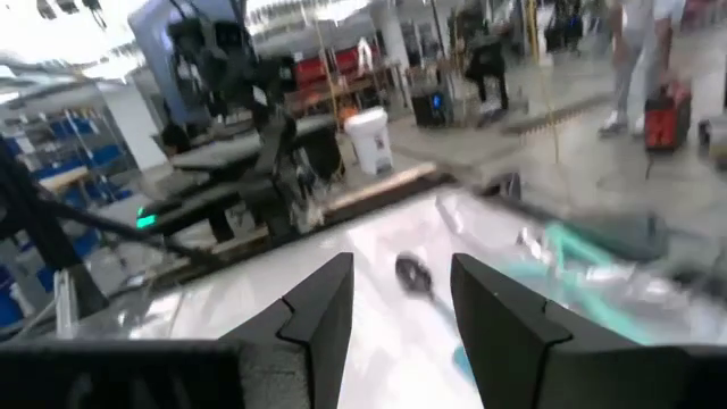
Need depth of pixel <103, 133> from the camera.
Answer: about 425.9 cm
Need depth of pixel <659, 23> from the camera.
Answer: about 291.8 cm
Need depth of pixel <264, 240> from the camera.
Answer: about 74.5 cm
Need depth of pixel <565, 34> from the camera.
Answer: about 527.7 cm
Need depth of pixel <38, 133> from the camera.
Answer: about 403.3 cm
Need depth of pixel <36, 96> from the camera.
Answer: about 395.6 cm
